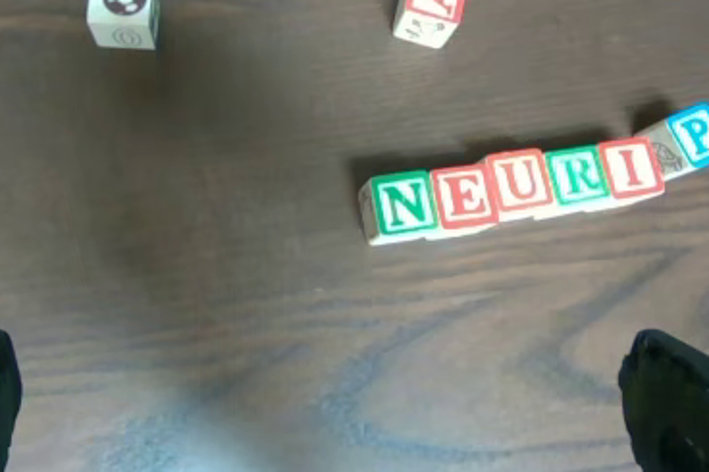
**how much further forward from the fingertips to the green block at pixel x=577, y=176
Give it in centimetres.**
20cm.

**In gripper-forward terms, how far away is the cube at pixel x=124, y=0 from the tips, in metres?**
0.24m.

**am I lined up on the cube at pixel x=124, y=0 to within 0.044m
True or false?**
False.

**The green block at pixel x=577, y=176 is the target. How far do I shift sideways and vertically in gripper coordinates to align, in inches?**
Right: 5in, down: 3in.

